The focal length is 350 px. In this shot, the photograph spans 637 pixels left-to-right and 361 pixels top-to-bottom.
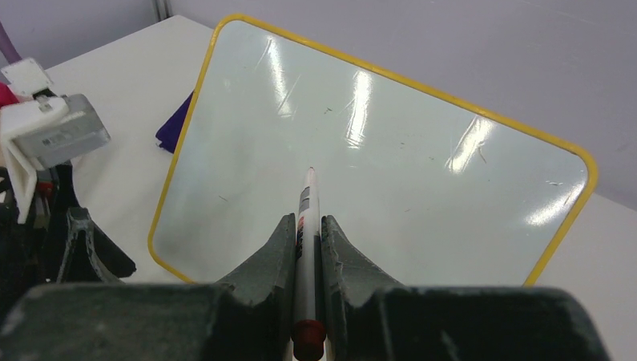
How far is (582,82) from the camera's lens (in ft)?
1.756

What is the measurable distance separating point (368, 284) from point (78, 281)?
0.204 metres

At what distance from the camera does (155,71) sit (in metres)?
0.666

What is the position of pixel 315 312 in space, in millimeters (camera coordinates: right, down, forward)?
(-1, 35, 91)

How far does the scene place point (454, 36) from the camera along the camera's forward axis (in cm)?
58.0

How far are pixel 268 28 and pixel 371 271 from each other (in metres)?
0.286

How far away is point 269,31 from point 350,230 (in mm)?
195

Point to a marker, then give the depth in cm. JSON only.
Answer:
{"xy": [307, 209], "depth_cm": 15.9}

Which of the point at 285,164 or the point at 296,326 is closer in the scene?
the point at 296,326

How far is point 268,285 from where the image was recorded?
0.247 ft

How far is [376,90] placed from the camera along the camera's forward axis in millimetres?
294

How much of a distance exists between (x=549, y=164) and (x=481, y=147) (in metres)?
0.049

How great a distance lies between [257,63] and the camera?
1.057 feet

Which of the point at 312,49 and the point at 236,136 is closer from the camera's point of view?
the point at 312,49

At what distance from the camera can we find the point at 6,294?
190mm

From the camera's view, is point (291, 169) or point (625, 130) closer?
point (291, 169)

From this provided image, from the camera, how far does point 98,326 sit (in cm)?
3.1

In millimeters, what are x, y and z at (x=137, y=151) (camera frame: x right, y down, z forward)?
(-279, -45, 526)
